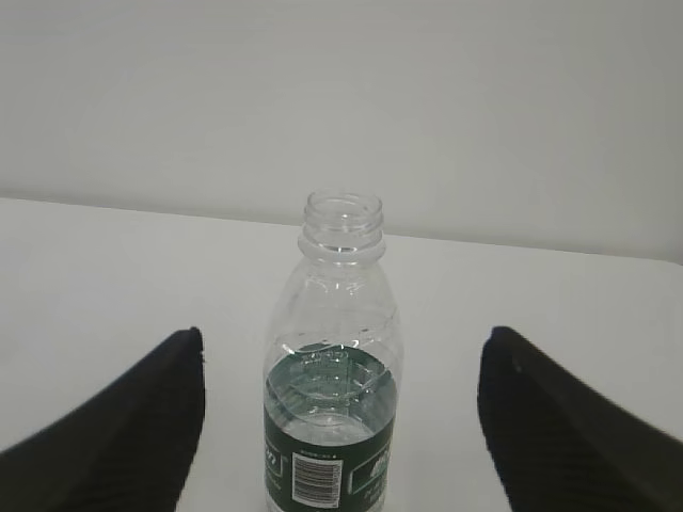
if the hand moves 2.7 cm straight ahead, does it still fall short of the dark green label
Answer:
Yep
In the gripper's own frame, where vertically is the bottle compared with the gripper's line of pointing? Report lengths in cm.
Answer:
5.8 down
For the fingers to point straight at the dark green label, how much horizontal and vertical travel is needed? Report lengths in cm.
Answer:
1.1 to the left and 10.8 down
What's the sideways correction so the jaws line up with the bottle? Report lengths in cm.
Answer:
0.1 to the left
